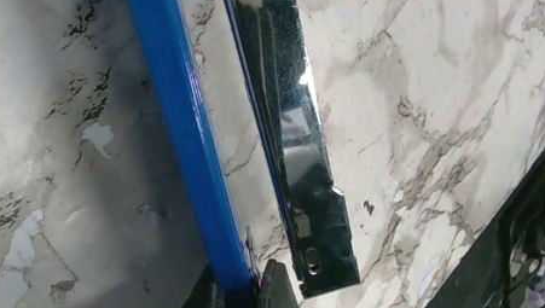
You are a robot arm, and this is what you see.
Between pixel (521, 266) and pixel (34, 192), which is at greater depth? pixel (521, 266)
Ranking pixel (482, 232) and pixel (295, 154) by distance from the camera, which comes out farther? pixel (482, 232)
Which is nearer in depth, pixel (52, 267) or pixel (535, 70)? pixel (52, 267)
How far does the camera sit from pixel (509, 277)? 0.380 metres
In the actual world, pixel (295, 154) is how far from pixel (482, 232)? 0.260 metres
